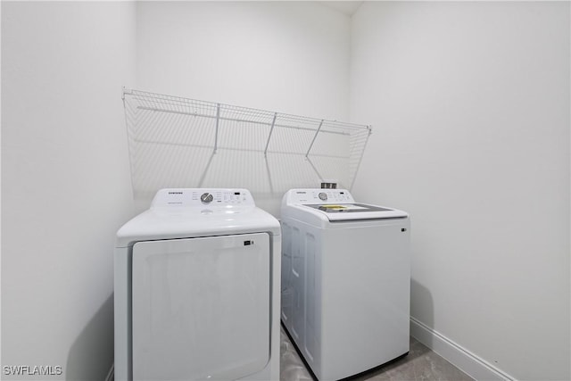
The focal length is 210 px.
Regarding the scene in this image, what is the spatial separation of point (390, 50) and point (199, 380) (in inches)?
106

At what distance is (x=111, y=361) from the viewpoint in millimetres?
1216

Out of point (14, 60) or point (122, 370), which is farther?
point (122, 370)

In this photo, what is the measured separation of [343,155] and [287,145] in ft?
2.21

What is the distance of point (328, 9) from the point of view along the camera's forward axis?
2.33 metres

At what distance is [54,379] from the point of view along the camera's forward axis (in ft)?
2.27

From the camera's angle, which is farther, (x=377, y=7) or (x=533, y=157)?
(x=377, y=7)

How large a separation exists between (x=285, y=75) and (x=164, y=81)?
1.10 metres

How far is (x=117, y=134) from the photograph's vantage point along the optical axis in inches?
52.0

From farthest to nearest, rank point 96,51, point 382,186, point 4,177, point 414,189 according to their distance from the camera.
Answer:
point 382,186, point 414,189, point 96,51, point 4,177

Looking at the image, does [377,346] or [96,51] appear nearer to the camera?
[96,51]

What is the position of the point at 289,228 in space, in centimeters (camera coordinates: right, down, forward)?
(3, 31, 167)

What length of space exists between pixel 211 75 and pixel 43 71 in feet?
4.51

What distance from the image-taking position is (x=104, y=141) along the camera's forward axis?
44.2 inches

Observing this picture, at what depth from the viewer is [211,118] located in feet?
6.05

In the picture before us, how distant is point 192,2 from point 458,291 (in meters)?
3.03

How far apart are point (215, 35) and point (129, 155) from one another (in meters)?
1.29

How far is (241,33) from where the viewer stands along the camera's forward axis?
77.5 inches

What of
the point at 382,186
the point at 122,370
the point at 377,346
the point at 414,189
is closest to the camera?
the point at 122,370

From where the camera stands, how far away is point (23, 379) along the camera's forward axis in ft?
1.88

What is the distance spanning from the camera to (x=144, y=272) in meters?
0.84

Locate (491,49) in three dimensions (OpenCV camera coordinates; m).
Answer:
(1.21, -0.83, 1.23)

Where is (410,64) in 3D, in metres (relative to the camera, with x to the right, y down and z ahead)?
(1.03, -1.04, 1.73)
